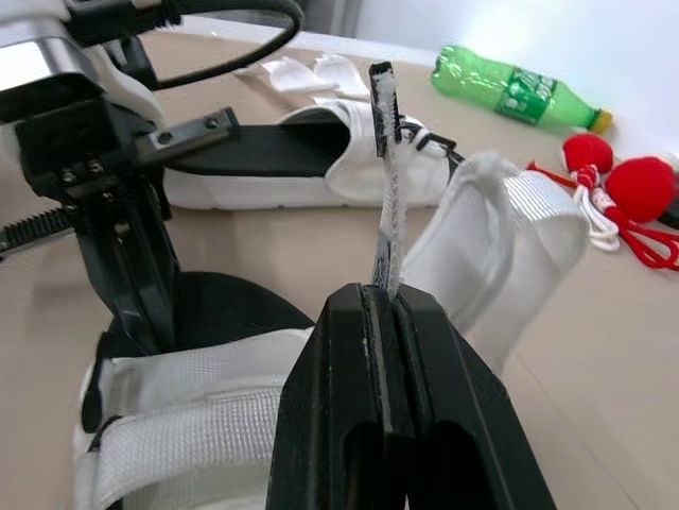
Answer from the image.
Q1. Could you figure out which of point (23, 345) and point (338, 116) is farther away?
A1. point (338, 116)

Q2. how far is it point (23, 345) to point (39, 94)
Use centimeters.
A2. 11.0 centimetres

Q3. How far is point (48, 267) from me, looking through this camera? Use centimeters.
A3. 21.1 centimetres

Q4. which one is more distant point (39, 94) or point (300, 398)
A4. point (39, 94)

Q5. farther from camera: point (333, 183) or point (568, 182)?
A5. point (568, 182)

